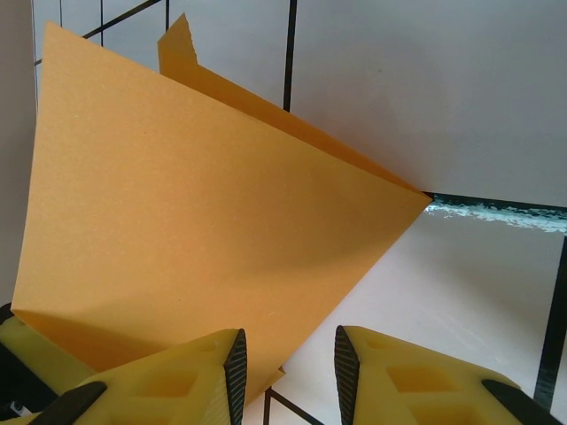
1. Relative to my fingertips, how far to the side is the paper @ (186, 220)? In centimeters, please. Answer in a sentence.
The sideways correction needed to align the end effector with the paper @ (186, 220) is 3.2 cm to the left.
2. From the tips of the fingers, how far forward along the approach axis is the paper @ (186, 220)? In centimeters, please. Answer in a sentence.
The forward distance from the fingertips along the gripper's axis to the paper @ (186, 220) is 2.7 cm.
